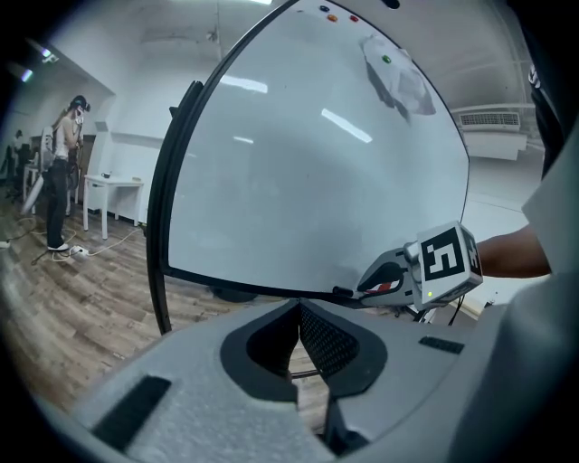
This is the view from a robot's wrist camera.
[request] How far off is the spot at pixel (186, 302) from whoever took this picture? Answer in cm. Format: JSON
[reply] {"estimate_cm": 91.3}
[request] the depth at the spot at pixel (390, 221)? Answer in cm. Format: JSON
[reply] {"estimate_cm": 29.7}
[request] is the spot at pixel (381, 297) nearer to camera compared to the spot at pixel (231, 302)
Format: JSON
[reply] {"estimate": true}
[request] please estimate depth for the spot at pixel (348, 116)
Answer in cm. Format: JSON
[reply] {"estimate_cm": 20.5}
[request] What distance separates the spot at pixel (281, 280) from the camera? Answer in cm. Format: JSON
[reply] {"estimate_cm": 25.6}
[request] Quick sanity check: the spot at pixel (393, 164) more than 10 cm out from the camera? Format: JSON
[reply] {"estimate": true}
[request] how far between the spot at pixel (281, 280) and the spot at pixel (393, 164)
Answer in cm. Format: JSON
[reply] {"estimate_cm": 35.8}
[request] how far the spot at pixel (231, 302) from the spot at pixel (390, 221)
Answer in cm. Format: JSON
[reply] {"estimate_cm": 136.6}
